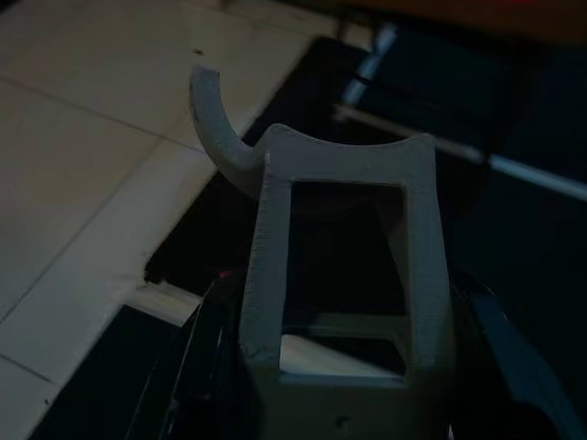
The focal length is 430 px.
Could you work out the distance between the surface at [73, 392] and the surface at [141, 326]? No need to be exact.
Straight line: 6 inches.
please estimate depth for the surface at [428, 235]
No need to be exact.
It's roughly 3 inches from the lens.
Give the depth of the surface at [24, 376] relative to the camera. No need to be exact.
Maybe 30 inches.
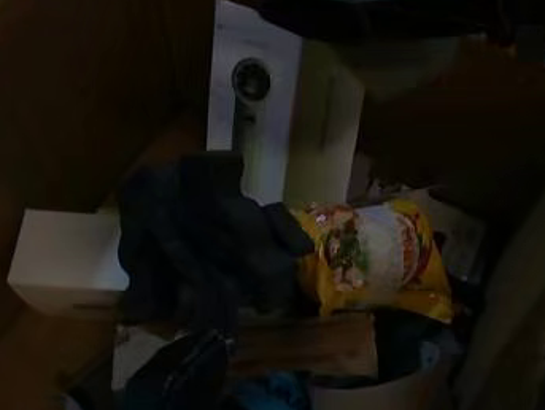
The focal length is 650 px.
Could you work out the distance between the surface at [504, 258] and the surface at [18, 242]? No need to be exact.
Straight line: 11 inches.
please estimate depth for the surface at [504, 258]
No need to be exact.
It's roughly 16 inches from the lens.
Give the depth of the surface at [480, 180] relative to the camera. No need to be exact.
Maybe 16 inches.
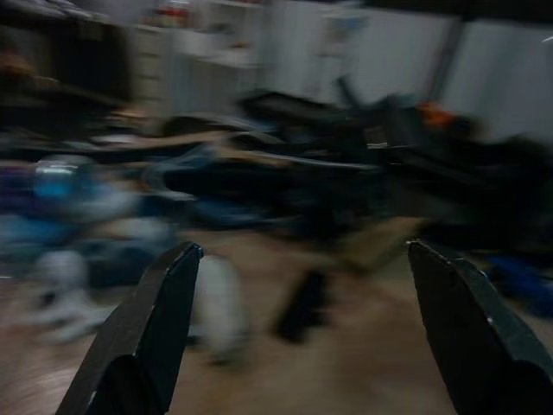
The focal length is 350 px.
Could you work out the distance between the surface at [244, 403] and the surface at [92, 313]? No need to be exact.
Straight line: 5 inches.
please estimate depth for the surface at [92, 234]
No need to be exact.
It's roughly 12 inches from the lens.
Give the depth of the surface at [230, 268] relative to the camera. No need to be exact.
Maybe 13 inches.
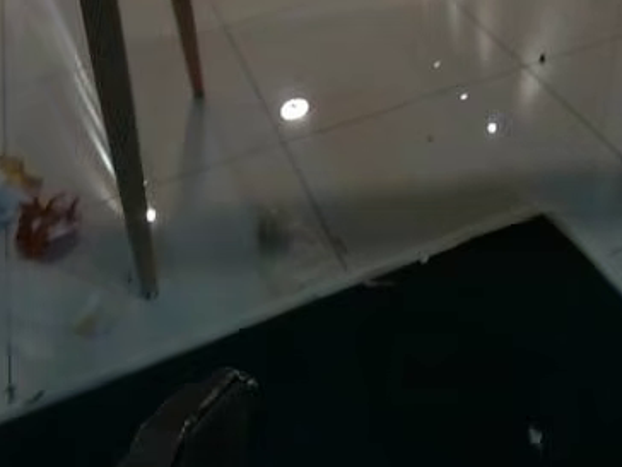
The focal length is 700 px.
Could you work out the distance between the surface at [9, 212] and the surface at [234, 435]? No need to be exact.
Straight line: 55 inches.
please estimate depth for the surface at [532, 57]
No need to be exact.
It's roughly 58 inches from the lens.
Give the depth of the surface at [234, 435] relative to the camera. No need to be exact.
Maybe 4 inches.
